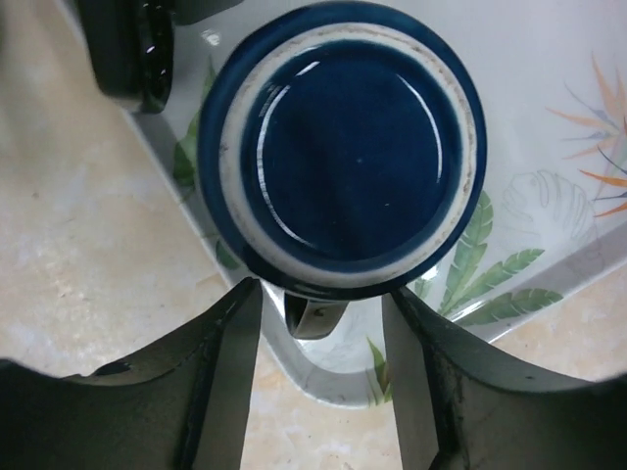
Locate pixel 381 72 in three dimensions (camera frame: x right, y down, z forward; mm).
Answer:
(17, -42, 108)

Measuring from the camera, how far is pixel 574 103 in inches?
8.46

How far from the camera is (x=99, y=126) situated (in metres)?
0.182

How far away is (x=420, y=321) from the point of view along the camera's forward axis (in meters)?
0.102

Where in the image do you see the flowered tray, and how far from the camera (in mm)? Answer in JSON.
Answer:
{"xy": [583, 78], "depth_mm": 213}

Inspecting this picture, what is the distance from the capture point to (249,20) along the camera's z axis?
0.585ft

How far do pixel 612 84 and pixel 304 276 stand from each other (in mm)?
209

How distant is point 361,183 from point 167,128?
10.5 centimetres

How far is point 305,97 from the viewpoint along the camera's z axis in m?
0.107

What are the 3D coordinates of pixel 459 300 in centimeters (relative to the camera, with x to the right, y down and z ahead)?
(7.9, 3.5, 22.8)

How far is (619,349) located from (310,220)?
10.07 inches

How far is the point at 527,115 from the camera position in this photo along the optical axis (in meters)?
0.211

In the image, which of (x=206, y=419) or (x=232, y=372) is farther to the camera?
(x=232, y=372)

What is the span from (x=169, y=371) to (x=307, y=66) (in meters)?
0.076

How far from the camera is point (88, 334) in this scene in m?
0.200

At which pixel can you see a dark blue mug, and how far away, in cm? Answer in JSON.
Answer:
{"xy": [345, 146], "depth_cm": 11.4}

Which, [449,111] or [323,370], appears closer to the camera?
[449,111]

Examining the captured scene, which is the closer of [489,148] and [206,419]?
[206,419]

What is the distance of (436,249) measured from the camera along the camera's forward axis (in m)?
0.122
